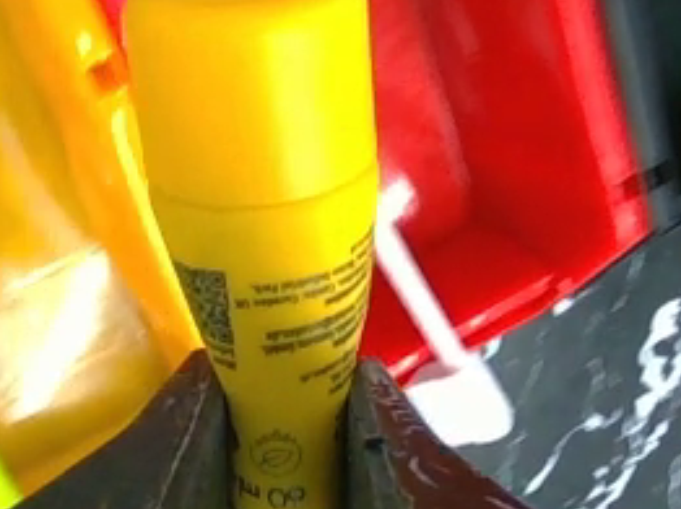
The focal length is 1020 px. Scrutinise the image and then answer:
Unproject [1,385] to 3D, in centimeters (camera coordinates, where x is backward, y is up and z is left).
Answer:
(-28.5, -3.7, 9.7)

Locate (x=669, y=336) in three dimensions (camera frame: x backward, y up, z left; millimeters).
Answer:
(-426, -34, -136)

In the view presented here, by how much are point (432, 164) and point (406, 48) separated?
0.04m

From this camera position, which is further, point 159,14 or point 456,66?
point 456,66

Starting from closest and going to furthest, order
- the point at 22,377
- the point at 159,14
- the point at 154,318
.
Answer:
the point at 159,14
the point at 154,318
the point at 22,377

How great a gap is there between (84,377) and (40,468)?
0.03 metres

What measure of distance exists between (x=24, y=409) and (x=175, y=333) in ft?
0.23

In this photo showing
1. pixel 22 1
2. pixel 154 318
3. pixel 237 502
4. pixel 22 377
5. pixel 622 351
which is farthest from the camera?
pixel 622 351

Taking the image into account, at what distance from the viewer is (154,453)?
3.84 inches

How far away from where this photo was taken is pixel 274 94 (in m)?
0.10

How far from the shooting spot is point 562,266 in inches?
12.73

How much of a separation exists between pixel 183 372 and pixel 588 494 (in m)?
0.34

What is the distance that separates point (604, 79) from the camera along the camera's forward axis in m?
0.27

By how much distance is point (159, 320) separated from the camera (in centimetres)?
25.3

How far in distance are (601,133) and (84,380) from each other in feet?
0.54

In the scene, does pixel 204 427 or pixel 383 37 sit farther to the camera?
pixel 383 37

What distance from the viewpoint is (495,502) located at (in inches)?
3.48

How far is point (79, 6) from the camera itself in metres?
0.20

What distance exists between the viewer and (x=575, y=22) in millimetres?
263

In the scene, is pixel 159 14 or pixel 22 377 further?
pixel 22 377

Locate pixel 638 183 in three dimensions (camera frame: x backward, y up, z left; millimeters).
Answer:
(-287, 20, -83)

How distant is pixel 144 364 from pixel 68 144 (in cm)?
8.2

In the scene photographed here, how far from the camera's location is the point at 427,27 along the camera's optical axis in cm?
32.1
